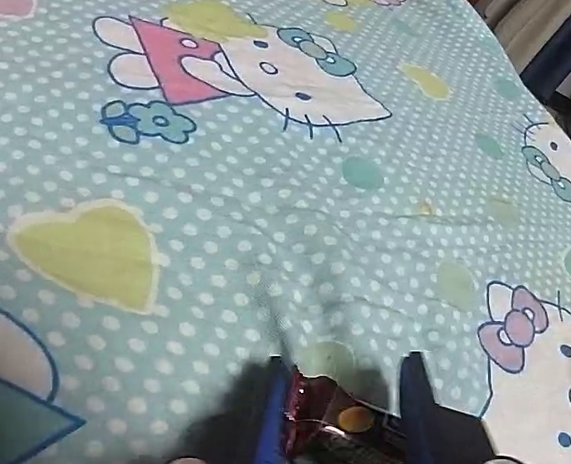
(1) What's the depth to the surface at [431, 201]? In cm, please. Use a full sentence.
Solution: The image puts the surface at [431, 201] at a depth of 19.6 centimetres.
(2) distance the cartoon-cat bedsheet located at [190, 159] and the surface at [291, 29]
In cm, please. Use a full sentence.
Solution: The 3D distance between the cartoon-cat bedsheet located at [190, 159] and the surface at [291, 29] comes to 11.6 centimetres.
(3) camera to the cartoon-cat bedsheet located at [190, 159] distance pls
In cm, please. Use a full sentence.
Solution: The cartoon-cat bedsheet located at [190, 159] is at a depth of 15.1 centimetres.
